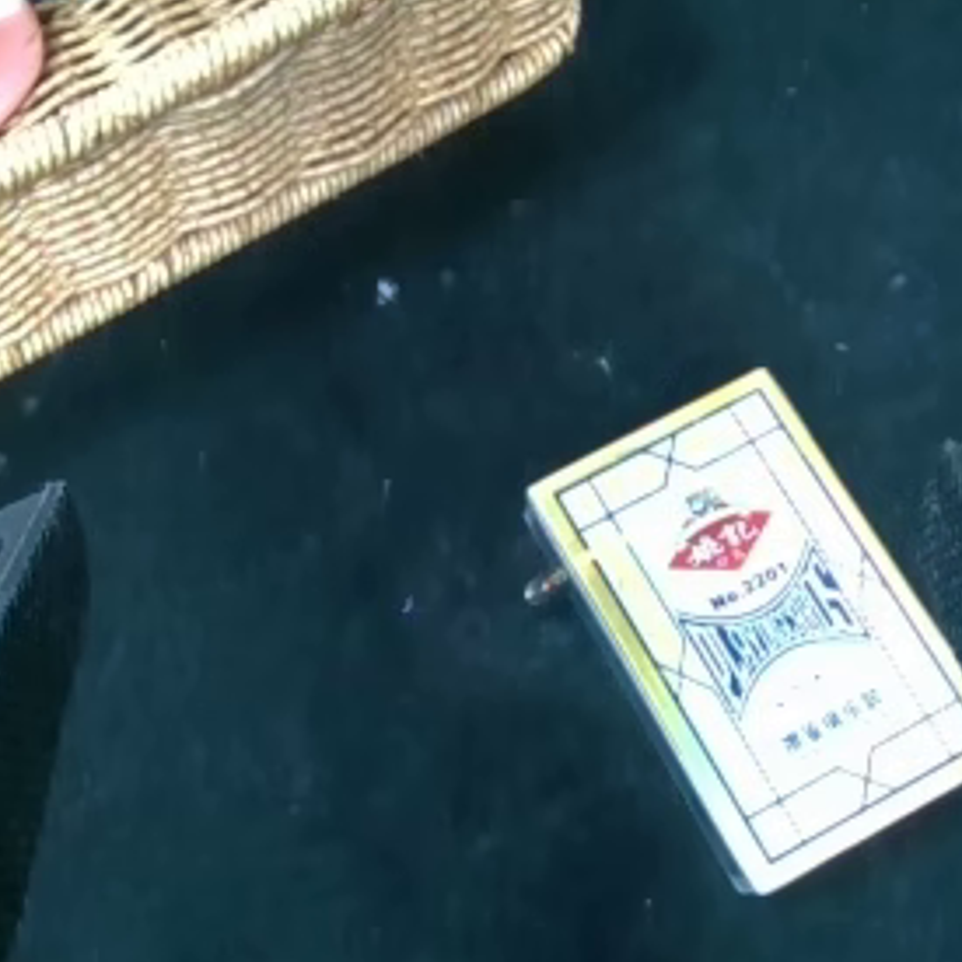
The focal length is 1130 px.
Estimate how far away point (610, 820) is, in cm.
24.5
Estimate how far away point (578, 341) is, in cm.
27.6
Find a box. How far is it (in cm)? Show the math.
Position in the image: (764, 627)
Endpoints: (647, 424), (879, 831)
Size in pixels = √((879 − 647)² + (831 − 424)²) = 468 px
Physical size ≈ 9.7 cm
Depth = focal length × physical size / size in pixels = 1130 × 9.7 / 468 = 23.4 cm
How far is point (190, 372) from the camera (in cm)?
27.6
